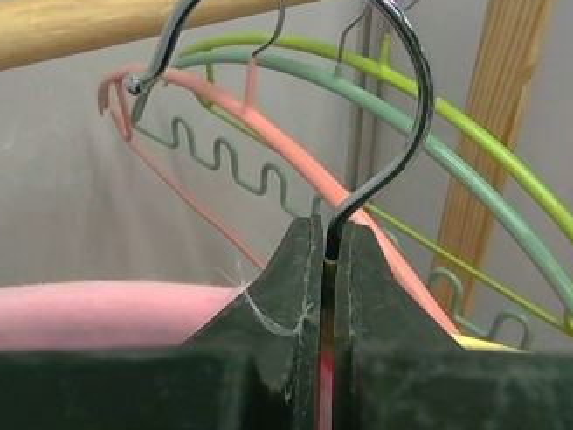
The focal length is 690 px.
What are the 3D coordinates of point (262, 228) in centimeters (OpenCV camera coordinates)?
(-2.7, 1.5, 83.7)

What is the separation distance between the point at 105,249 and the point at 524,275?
1.523 feet

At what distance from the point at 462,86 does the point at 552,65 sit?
4.39 inches

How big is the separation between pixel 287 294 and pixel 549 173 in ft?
2.214

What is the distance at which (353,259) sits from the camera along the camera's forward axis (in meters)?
0.117

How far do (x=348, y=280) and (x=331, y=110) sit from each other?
73.2 cm

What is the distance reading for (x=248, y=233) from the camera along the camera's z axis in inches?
32.39

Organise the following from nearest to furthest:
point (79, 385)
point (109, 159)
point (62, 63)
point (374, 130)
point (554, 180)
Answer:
1. point (79, 385)
2. point (62, 63)
3. point (109, 159)
4. point (554, 180)
5. point (374, 130)

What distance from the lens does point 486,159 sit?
0.553 meters

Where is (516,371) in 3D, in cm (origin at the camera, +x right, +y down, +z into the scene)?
(1.1, 0.8, 3.4)

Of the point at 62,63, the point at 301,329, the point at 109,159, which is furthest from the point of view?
the point at 109,159

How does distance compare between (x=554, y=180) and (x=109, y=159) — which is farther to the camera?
(x=554, y=180)

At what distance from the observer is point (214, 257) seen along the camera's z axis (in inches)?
31.29

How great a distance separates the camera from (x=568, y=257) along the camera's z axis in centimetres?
73.4

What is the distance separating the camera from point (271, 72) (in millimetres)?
723

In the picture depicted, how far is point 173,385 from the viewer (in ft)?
0.113

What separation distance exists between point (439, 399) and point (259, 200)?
776 millimetres

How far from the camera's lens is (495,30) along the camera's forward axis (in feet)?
1.632

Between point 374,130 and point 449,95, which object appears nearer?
point 449,95

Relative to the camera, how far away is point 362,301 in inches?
3.85

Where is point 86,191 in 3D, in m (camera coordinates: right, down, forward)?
(-0.179, -0.022, 0.628)

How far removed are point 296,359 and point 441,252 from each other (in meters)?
0.572

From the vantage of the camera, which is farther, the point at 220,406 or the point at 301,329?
the point at 301,329
